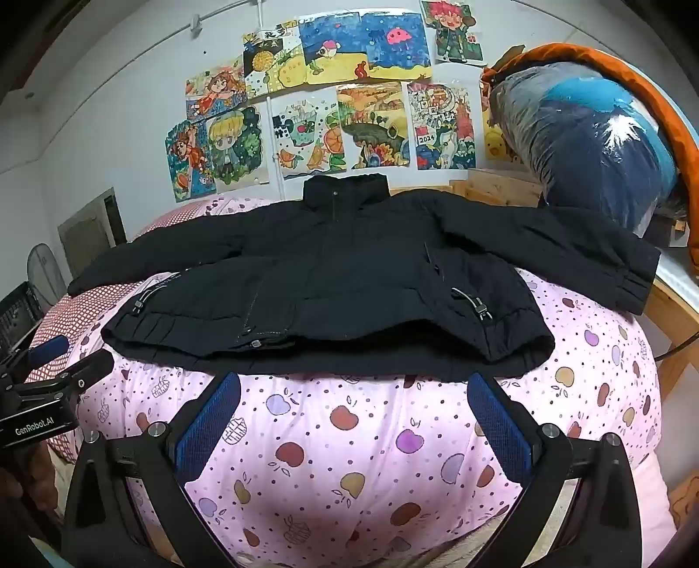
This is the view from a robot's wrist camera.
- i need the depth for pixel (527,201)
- Around 59.1 centimetres
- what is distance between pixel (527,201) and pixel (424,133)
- Around 45.9 centimetres
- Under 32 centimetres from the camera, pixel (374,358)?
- Yes
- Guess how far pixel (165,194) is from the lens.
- Around 108.7 centimetres
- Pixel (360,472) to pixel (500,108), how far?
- Around 81.6 centimetres
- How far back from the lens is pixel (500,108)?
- Around 50.6 centimetres
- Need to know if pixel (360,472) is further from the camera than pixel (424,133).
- No
